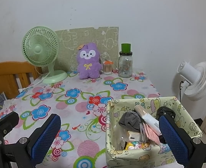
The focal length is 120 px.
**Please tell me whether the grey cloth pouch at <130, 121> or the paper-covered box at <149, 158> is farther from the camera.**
The grey cloth pouch.

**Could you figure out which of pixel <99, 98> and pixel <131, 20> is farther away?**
Pixel <131, 20>.

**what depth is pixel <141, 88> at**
21.8 inches.

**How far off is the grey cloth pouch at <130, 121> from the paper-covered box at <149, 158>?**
3.9 inches.

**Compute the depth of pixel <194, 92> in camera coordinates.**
22.9 inches.

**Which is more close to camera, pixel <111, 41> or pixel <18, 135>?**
Pixel <18, 135>.

